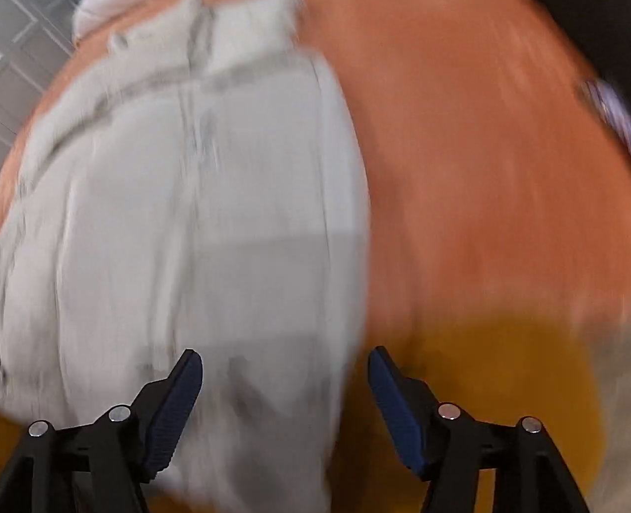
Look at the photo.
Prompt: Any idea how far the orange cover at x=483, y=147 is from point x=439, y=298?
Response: 13.0 cm

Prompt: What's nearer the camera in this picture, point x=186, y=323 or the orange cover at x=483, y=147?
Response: Point x=186, y=323

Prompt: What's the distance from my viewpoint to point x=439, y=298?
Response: 17.5 cm

